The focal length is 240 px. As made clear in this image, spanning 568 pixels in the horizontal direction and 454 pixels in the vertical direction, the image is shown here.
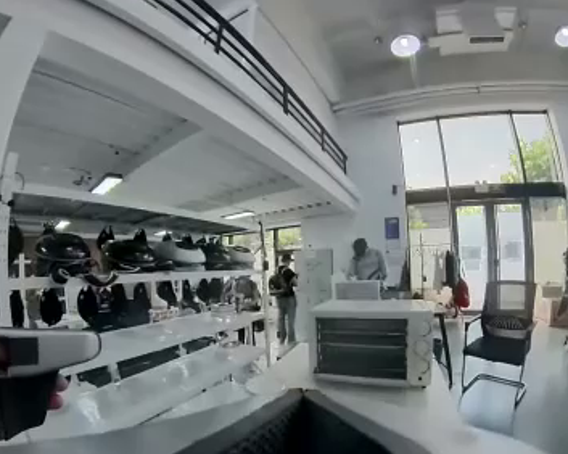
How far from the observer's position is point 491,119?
440.5 centimetres

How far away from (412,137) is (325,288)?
4.106 m

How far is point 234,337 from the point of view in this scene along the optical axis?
273.9 cm

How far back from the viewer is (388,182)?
523.4 cm

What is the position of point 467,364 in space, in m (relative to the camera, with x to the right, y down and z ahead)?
(2.266, 1.612, 2.202)

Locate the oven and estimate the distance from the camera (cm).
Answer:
(374,346), 74.0 cm

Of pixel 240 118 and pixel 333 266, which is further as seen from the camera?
pixel 333 266

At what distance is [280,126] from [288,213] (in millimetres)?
3788

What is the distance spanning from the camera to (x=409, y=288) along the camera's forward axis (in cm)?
457.1

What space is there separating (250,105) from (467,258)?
195.81 inches

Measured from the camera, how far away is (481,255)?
420.8cm

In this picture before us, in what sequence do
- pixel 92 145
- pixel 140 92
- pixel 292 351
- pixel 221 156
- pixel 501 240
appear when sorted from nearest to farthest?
pixel 292 351, pixel 140 92, pixel 92 145, pixel 221 156, pixel 501 240

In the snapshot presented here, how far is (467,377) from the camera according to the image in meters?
1.872

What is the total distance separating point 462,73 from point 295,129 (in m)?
4.503

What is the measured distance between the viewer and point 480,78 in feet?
13.314

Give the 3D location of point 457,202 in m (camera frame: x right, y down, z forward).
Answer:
(3.693, -0.671, 4.583)

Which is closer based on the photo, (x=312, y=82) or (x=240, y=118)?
(x=240, y=118)

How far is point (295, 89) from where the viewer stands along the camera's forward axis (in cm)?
428.5
